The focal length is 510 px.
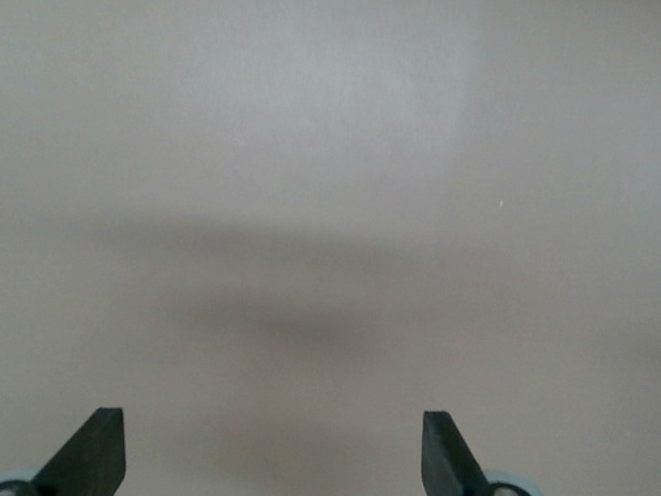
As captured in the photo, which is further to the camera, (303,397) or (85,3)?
(303,397)

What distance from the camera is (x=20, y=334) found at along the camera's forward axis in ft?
1.766

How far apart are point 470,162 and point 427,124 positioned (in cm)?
6.0

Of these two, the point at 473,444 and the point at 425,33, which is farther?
the point at 473,444

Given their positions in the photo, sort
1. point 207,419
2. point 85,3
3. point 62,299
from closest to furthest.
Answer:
point 85,3
point 62,299
point 207,419

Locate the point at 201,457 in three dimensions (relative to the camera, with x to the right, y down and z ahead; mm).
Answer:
(-148, 240, 579)

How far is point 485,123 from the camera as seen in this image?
0.520 metres

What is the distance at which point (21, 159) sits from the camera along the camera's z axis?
1.640 feet

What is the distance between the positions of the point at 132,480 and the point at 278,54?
50.2 centimetres

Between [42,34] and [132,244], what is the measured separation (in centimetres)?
22.6

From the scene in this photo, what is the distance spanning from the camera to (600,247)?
55.5 cm

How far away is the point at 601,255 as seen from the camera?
0.557 metres

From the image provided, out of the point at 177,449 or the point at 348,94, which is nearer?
the point at 348,94

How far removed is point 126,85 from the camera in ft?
1.612

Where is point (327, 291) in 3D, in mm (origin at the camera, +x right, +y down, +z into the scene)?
(-4, 47, 547)

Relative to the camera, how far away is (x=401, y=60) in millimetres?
502

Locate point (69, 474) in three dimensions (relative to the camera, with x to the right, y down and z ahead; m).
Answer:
(-0.060, 0.052, 0.115)

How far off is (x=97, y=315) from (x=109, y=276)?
47 mm

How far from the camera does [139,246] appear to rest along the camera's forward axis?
0.525 metres

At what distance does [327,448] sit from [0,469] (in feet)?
1.233

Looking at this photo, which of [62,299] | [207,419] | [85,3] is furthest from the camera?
[207,419]

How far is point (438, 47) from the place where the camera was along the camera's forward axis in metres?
0.502

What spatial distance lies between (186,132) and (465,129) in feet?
0.936
